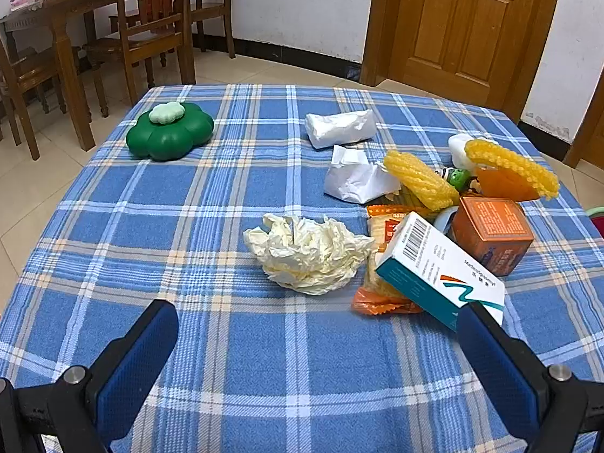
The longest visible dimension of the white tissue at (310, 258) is 7.3 cm.
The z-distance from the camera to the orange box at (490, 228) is 20.7 cm.
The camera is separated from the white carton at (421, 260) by 18.4 cm.
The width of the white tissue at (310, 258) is 4.6 cm.
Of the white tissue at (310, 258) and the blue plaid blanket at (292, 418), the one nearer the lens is the blue plaid blanket.
